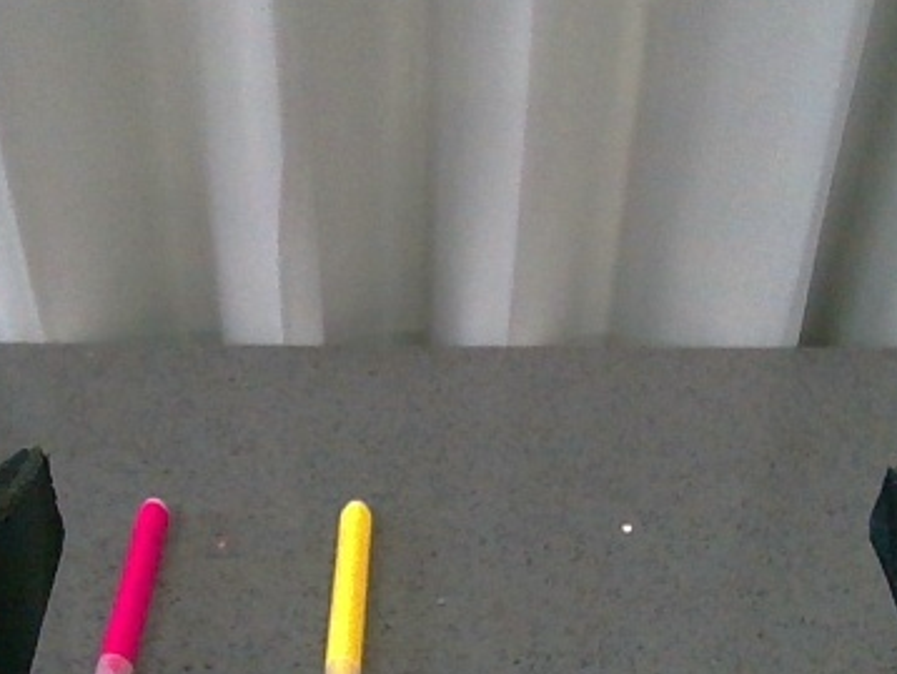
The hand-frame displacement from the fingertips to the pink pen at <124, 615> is 4.6 inches left, 11.3 inches down and 8.9 inches forward.
